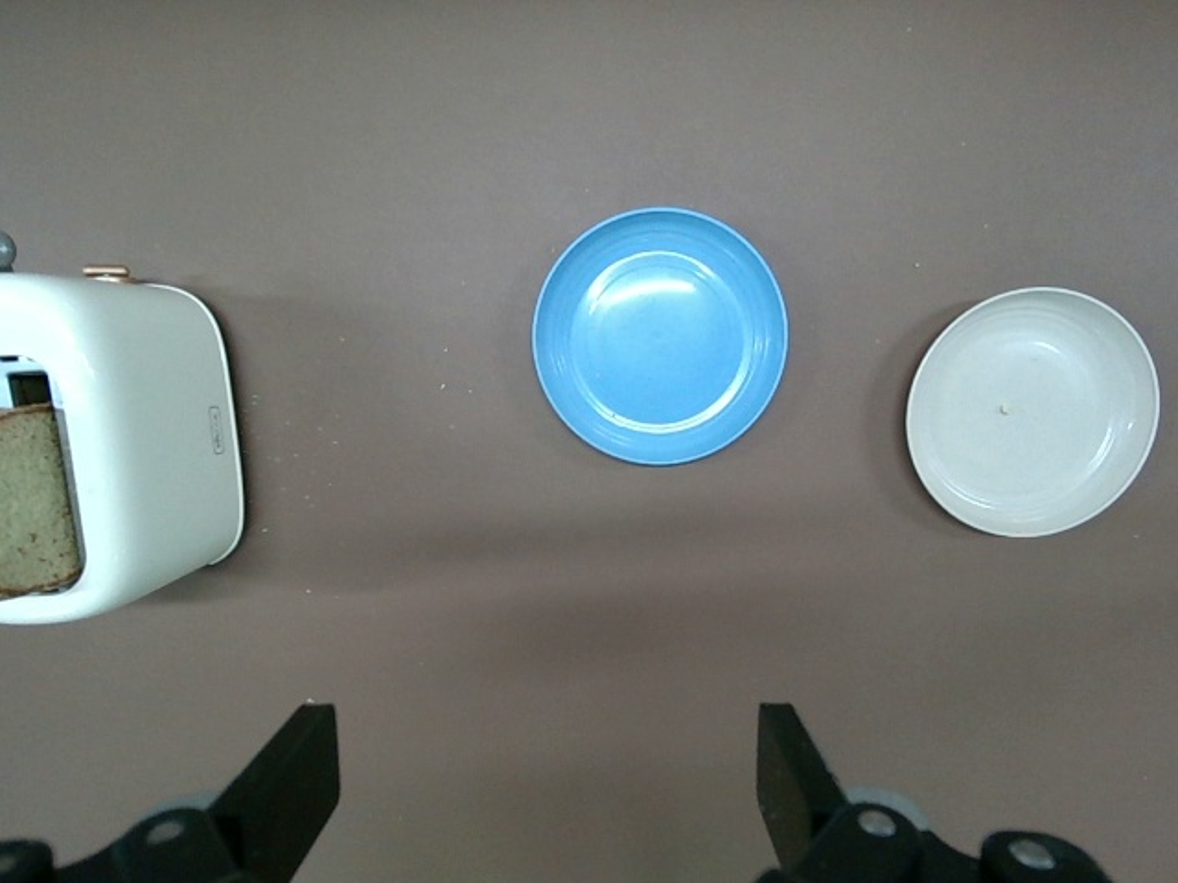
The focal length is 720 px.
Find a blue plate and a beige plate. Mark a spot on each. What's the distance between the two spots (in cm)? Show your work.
Blue plate: pixel (663, 337), depth ≈ 56.9 cm
Beige plate: pixel (1035, 411), depth ≈ 56.6 cm
Gap across the image ≈ 30.3 cm
Depth gap = 56.9 - 56.6 = 0.3 cm
Distance = √(gap across the image² + depth gap²) = √(30.3² + 0.3²) = 30.3 cm
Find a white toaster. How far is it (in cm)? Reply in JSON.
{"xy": [146, 425], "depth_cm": 47.1}
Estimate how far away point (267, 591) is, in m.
0.61
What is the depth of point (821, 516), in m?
0.59
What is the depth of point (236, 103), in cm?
55.9
